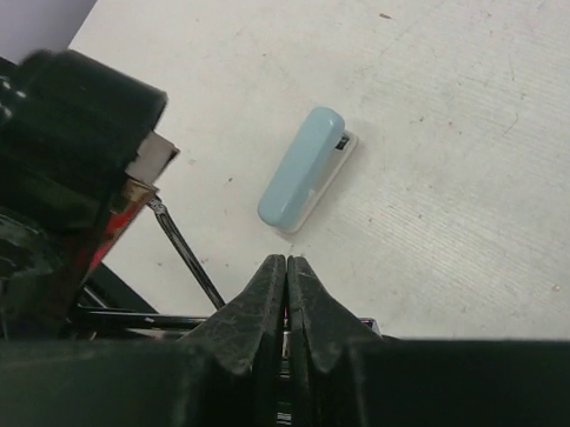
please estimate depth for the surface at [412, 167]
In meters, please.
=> 0.372 meters.
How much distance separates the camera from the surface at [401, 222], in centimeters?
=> 36.4 centimeters.
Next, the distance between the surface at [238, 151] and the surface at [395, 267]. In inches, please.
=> 7.4 inches.
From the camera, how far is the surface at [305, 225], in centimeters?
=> 39.9 centimeters.
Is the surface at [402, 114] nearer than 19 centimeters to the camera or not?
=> Nope.
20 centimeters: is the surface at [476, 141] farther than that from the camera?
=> Yep.
